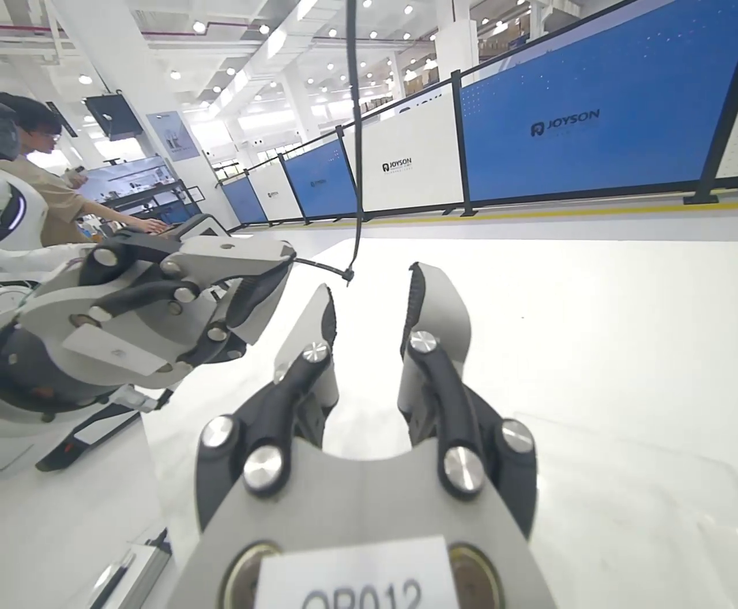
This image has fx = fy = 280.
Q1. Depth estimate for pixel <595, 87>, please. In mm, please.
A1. 1570 mm

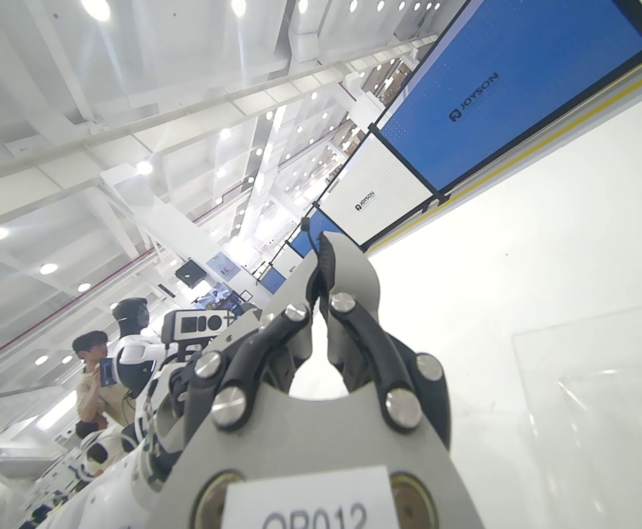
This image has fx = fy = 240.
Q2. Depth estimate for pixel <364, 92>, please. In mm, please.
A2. 8714 mm

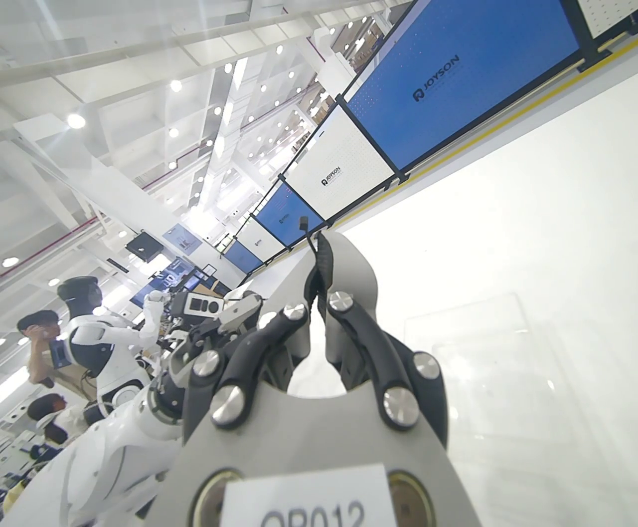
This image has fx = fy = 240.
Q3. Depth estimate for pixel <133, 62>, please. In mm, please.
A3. 4972 mm

